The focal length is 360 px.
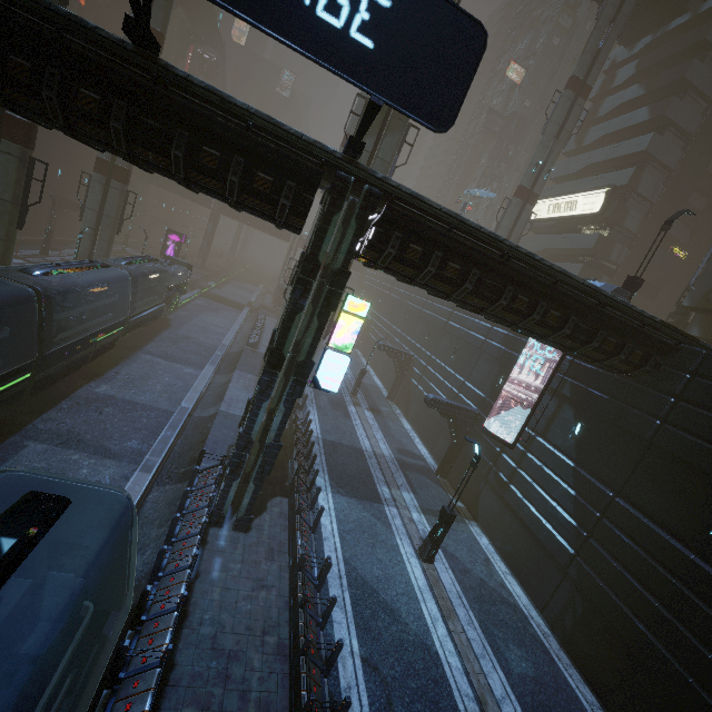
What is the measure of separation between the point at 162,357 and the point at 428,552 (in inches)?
858

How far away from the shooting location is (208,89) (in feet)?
24.7

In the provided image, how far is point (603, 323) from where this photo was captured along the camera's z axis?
1208 centimetres

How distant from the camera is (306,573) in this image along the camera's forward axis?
1113 centimetres

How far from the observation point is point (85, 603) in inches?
213

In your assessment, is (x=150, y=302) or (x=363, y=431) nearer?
(x=363, y=431)

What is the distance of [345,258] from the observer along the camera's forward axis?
10375mm

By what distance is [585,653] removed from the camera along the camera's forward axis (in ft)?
41.7

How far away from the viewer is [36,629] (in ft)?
16.0

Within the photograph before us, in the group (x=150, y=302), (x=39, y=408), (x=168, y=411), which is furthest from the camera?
(x=150, y=302)

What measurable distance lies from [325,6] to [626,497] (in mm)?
16956

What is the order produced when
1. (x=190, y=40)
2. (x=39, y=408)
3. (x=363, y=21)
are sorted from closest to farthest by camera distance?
(x=363, y=21) → (x=39, y=408) → (x=190, y=40)

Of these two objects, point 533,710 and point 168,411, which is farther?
point 168,411

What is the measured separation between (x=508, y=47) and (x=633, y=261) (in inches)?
2303

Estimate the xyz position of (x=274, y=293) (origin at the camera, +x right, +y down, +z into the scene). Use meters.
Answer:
(-14.61, -11.23, 63.62)

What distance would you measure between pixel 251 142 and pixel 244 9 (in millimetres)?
2651

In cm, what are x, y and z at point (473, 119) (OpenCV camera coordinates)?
(2384, -4802, 7231)

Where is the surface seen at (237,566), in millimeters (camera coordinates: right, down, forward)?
(-3723, 6625, 11188)

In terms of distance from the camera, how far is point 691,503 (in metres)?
11.4

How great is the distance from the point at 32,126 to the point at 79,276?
13.5 metres

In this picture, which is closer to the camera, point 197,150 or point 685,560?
point 197,150

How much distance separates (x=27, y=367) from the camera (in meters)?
13.4

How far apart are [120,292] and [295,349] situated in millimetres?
14052
